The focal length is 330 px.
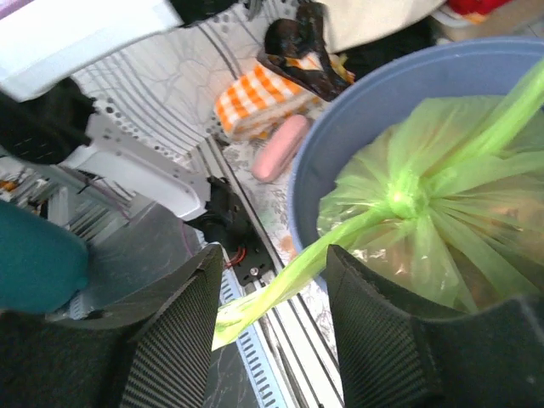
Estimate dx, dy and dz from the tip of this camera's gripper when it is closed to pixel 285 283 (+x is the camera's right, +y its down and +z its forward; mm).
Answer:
(8, 30, 64)

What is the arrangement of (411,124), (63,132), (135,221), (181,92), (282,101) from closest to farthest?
(411,124) → (63,132) → (282,101) → (181,92) → (135,221)

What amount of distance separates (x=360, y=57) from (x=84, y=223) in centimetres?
85.6

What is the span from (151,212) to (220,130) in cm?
27.2

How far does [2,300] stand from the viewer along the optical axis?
69.0 cm

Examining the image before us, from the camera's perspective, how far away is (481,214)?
19.9 centimetres

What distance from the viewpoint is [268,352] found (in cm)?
50.9

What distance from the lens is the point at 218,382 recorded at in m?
0.52

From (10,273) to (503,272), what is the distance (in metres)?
0.84

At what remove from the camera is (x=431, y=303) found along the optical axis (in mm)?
79

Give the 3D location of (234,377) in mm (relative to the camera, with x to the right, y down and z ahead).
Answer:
(-61, 264, 513)

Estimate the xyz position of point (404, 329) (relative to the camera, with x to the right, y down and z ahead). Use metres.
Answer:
(0.021, 0.020, 0.054)

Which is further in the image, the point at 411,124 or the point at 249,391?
the point at 249,391

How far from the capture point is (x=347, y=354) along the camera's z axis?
0.10 metres

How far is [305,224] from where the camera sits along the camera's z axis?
11.11 inches

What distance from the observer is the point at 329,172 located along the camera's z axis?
0.33m

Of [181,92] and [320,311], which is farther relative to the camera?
[181,92]

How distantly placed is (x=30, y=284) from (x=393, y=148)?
0.81 meters

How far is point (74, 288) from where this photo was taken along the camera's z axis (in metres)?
0.80

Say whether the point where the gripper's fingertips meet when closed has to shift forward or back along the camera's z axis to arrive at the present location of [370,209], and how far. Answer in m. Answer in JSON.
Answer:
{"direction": "forward", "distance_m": 0.072}

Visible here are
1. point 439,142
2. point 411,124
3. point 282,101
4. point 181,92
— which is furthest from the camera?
point 181,92

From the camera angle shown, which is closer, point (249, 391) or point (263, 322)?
point (249, 391)

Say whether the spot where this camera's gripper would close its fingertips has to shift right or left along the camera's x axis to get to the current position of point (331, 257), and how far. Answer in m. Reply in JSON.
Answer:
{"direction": "right", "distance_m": 0.022}

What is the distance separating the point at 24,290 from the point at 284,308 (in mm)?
583

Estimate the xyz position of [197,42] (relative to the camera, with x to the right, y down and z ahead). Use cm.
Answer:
(-16.0, -35.1, 69.4)

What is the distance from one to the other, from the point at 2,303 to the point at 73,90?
0.58 m

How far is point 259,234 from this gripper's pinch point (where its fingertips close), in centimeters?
48.7
